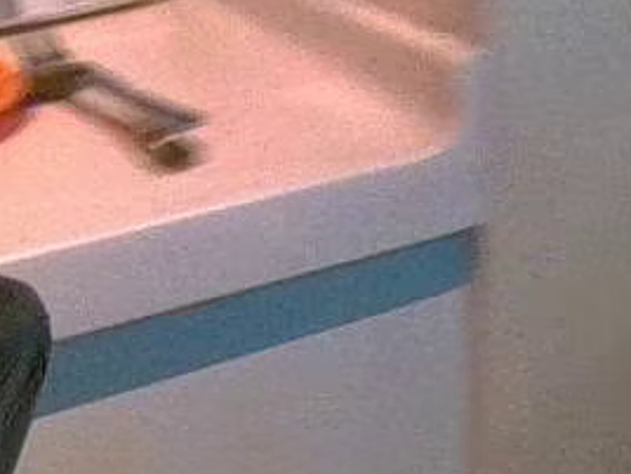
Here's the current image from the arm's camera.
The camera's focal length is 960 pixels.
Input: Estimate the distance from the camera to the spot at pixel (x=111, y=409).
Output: 34.3cm
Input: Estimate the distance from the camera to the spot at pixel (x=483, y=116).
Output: 34.2cm
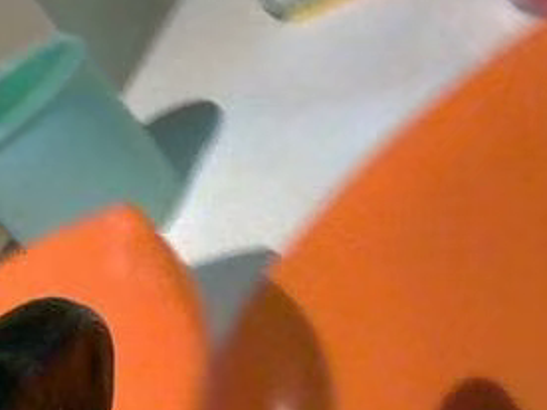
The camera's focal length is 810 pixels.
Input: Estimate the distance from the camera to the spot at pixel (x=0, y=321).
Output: 8.9cm
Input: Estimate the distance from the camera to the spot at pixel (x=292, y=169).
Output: 33.5cm
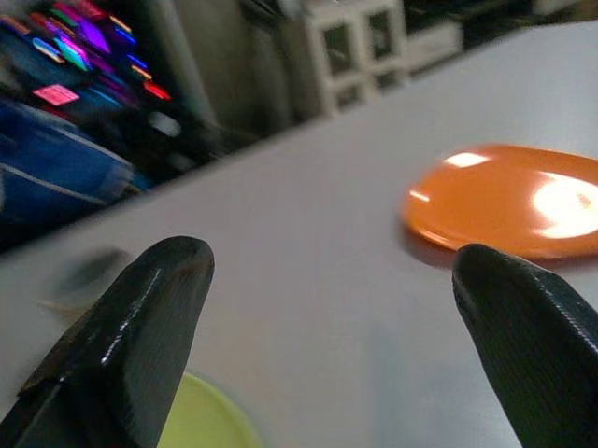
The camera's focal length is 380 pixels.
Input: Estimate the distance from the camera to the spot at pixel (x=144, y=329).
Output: 6.4cm
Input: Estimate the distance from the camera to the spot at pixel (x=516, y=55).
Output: 86.4cm
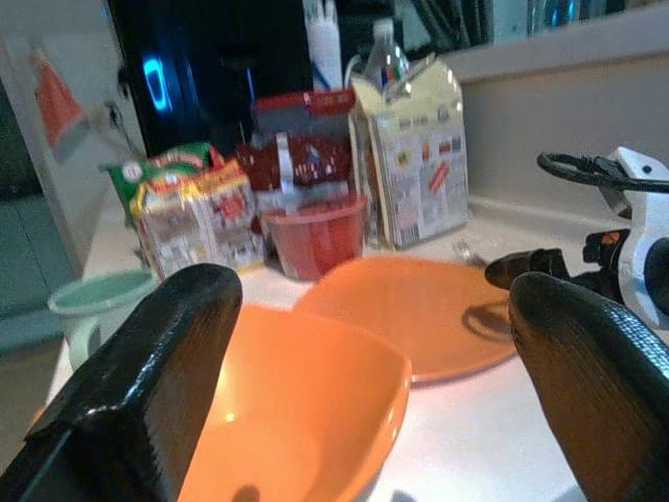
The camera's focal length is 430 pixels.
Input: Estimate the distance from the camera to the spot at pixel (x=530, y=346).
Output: 9.0cm
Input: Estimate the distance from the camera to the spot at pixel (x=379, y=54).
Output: 59.6cm
